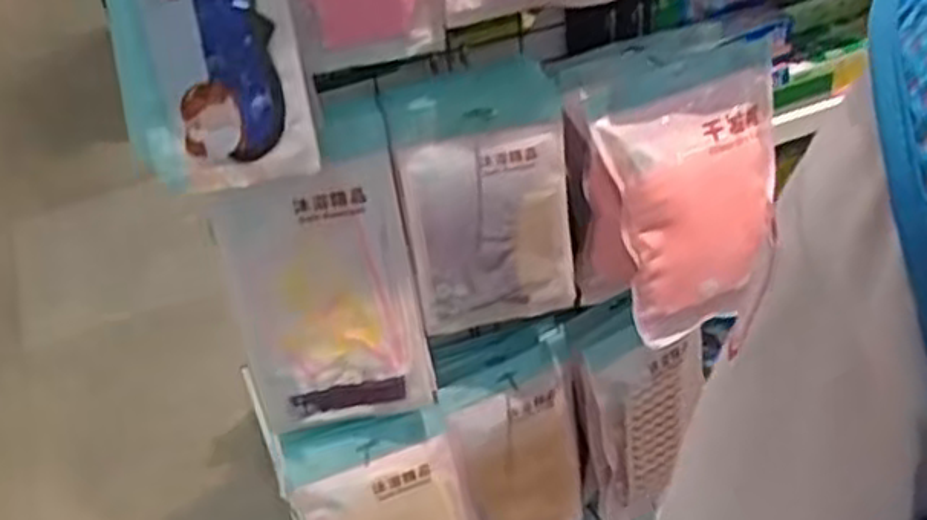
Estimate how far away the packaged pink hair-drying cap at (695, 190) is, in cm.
81.9
